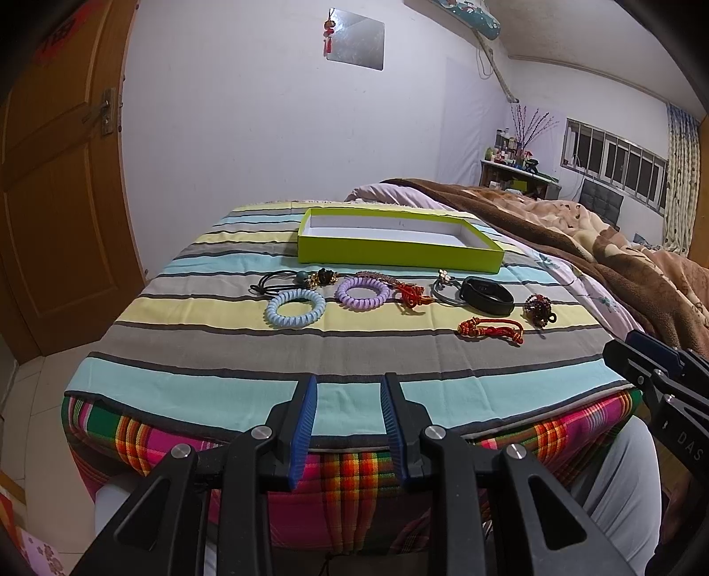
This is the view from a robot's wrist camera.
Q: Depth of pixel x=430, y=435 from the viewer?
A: around 7.5 cm
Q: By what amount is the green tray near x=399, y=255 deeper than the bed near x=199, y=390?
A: around 16.8 cm
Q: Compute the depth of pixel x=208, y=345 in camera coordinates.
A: around 19.8 cm
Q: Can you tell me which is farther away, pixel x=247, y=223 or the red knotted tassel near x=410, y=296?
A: pixel x=247, y=223
